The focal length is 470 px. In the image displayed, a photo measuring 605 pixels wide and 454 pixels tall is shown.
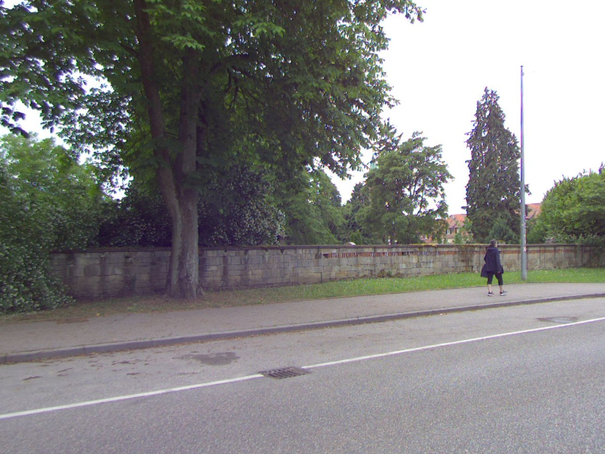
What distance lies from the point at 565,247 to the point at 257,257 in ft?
65.0

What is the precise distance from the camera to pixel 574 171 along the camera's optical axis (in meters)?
32.4

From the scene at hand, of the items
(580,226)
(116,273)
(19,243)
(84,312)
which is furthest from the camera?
(580,226)

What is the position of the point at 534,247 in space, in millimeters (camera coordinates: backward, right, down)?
(-24539, 12279, 1042)

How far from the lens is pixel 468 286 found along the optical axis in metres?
15.0

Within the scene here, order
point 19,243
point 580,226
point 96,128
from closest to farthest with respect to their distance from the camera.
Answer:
point 19,243, point 96,128, point 580,226

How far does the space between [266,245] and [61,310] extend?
22.6ft

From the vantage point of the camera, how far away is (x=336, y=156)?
555 inches

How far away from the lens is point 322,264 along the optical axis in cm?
1681

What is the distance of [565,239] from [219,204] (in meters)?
21.1

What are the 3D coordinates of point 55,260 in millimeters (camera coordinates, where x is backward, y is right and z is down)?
(-12553, -6567, 860)

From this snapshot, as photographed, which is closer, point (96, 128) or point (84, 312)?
point (84, 312)

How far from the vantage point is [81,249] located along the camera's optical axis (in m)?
12.9

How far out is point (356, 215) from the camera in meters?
60.0

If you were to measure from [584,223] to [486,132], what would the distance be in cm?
2785

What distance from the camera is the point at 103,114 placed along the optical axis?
1601 cm

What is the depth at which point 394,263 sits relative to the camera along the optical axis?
1887cm

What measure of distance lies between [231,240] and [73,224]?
4714mm

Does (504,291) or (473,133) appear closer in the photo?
(504,291)

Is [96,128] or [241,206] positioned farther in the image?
[96,128]

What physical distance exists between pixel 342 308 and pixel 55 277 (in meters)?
7.23

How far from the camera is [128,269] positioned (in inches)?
531

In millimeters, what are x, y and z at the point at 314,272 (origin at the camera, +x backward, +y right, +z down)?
(-16639, 423, 1561)
